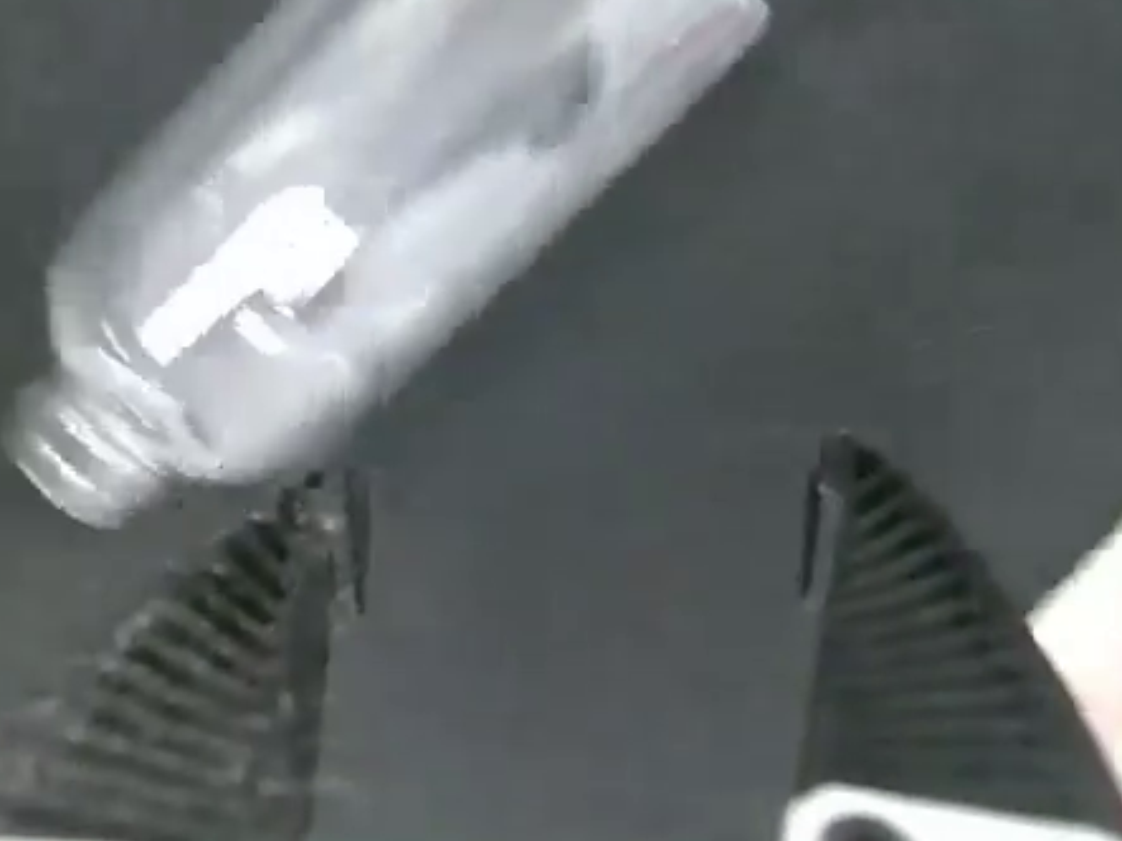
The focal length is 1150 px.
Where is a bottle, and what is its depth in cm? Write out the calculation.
Location: (525, 6)
Edge pixels: (230, 59), (479, 308)
Apparent span = √((479 - 230)² + (308 - 59)²) = 352 px
Real span ≈ 5.0 cm
Distance = focal length · real span / apparent span = 1150 · 5.0 / 352 = 16.3 cm
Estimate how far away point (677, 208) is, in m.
0.17
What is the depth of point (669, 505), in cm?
19.5
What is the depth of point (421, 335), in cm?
17.2
